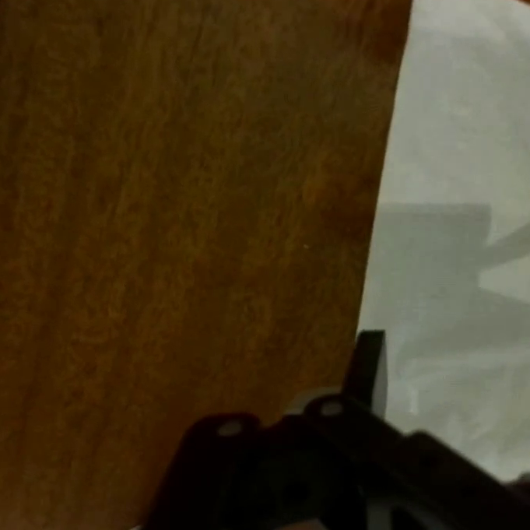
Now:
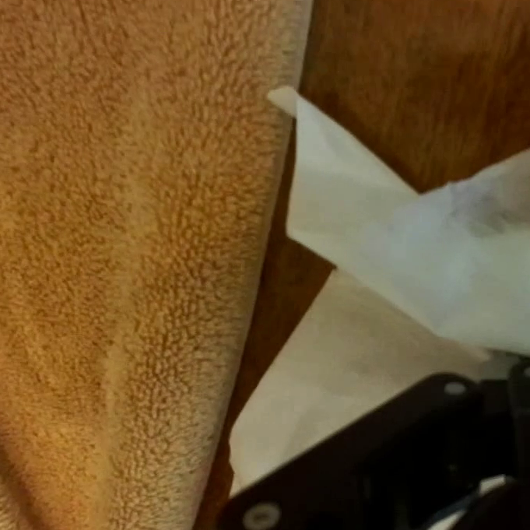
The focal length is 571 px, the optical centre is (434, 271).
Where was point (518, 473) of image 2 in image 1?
on the gripper
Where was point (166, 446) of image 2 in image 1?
out of view
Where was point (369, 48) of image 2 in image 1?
out of view
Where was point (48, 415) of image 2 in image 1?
out of view
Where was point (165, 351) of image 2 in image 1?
out of view
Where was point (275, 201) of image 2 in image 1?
out of view
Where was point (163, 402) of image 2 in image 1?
out of view
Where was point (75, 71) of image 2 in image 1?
out of view
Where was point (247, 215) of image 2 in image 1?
out of view
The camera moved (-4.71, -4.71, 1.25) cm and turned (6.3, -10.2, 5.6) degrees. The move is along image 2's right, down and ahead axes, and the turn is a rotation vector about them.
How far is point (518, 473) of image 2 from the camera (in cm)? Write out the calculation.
In image 1: it moves with the camera, so can't triangulate
Depth by eye: about 8.8 cm
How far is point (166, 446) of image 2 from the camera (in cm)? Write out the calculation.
In image 1: out of view, so can't triangulate
Depth by eye: about 19.3 cm
